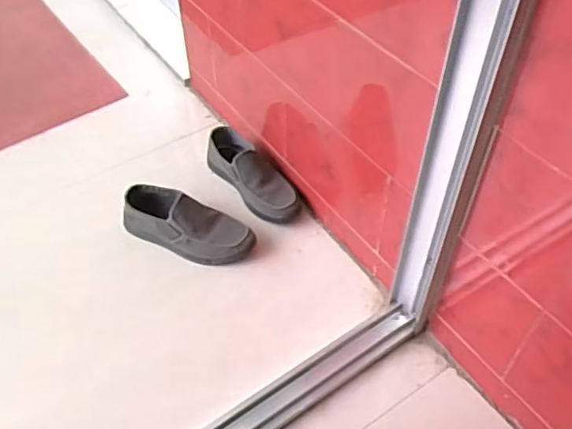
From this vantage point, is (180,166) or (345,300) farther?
(180,166)

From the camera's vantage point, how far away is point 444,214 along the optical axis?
2.616ft

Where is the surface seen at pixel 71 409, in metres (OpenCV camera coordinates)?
(-0.351, 0.319, 0.927)

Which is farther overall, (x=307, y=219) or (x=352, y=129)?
(x=352, y=129)

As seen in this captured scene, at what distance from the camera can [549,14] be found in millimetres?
550

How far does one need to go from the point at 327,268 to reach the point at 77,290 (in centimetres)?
48.1

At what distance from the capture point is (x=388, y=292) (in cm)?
104.2

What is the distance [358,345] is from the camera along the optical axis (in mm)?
989

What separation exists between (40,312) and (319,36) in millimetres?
871

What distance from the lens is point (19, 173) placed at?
1292mm

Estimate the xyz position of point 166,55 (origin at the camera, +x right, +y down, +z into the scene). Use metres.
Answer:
(-0.327, -0.433, 1.543)

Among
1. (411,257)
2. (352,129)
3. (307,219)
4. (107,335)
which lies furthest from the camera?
(352,129)

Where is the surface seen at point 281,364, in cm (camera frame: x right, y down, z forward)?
(-0.9, 27.5, 103.8)

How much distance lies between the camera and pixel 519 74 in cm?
60.8

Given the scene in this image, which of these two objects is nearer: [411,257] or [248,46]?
[411,257]

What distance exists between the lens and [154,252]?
1.12 meters

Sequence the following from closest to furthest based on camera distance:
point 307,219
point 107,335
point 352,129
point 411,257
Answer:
point 411,257, point 107,335, point 307,219, point 352,129

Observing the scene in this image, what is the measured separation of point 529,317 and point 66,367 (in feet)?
2.41

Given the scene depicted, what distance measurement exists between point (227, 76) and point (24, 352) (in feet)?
2.29

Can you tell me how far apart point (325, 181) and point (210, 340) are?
1.207 ft

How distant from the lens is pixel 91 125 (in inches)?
54.50

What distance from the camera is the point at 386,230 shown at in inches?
38.89

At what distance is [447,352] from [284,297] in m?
0.31
